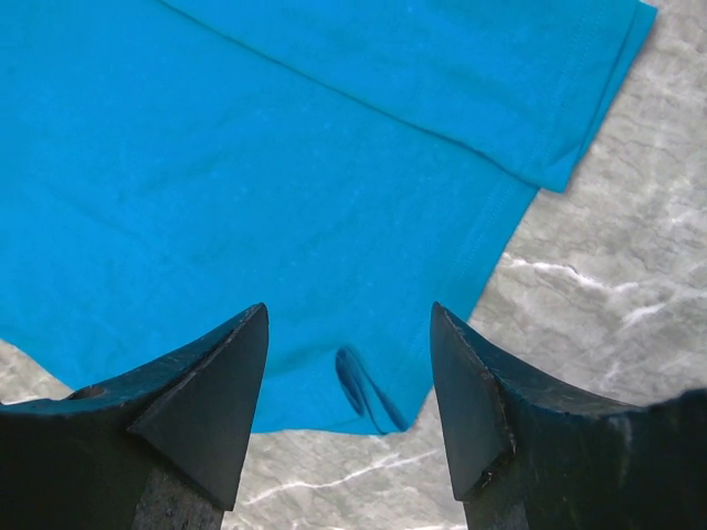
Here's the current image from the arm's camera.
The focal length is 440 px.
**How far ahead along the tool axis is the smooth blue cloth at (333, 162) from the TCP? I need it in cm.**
12.0 centimeters

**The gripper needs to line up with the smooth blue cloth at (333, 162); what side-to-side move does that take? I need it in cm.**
left: 1.2 centimeters

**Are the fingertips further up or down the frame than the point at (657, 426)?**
up

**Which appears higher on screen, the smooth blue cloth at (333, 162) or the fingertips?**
the smooth blue cloth at (333, 162)

